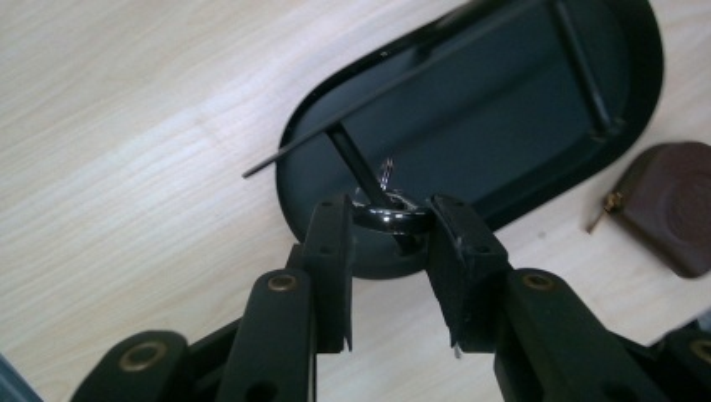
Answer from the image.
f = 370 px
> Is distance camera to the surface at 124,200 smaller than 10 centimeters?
no
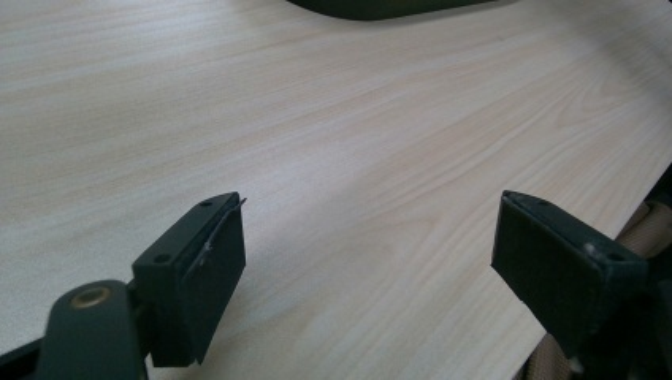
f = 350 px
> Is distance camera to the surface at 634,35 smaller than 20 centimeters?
no
